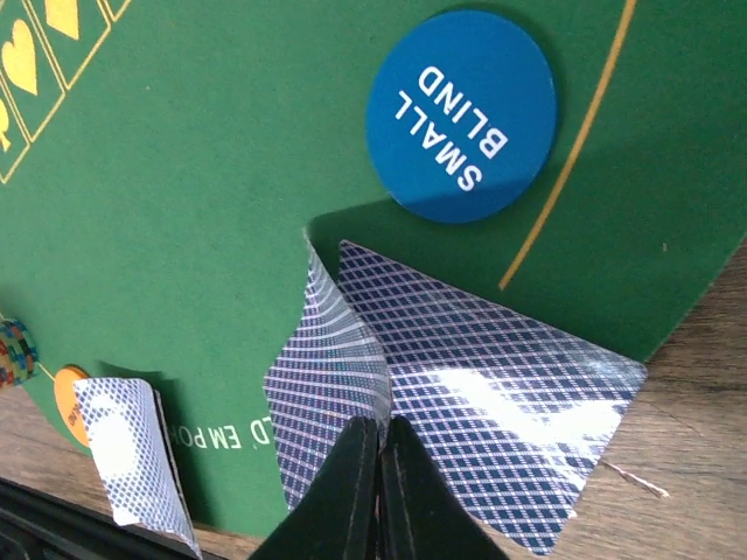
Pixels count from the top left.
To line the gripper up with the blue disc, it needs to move 2 cm to the right.
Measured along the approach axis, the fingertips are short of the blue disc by 4 cm.
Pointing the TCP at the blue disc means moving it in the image up.
